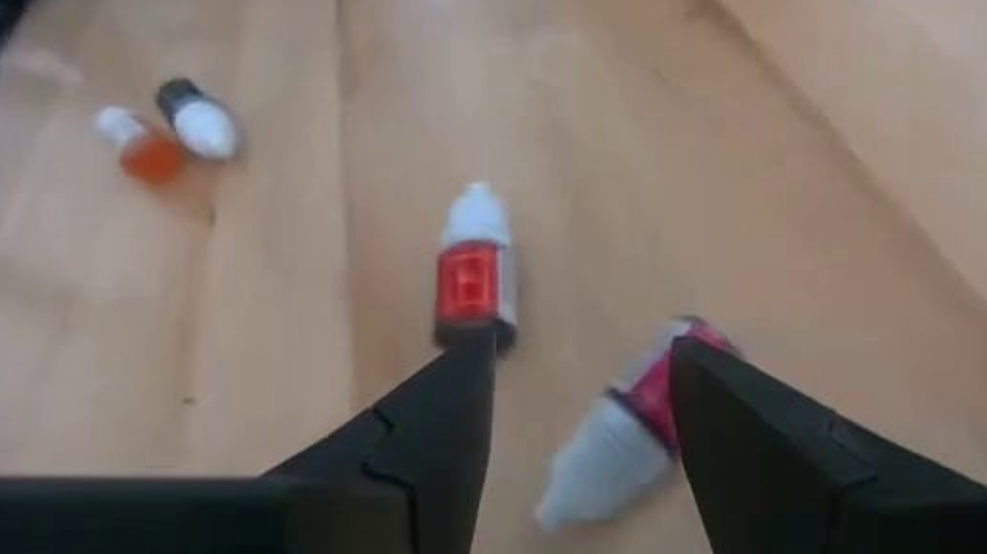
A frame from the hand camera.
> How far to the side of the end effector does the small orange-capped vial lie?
Left 15.0 cm
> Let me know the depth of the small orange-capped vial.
22.1 cm
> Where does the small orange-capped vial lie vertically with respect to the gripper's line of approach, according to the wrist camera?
Up 1.2 cm
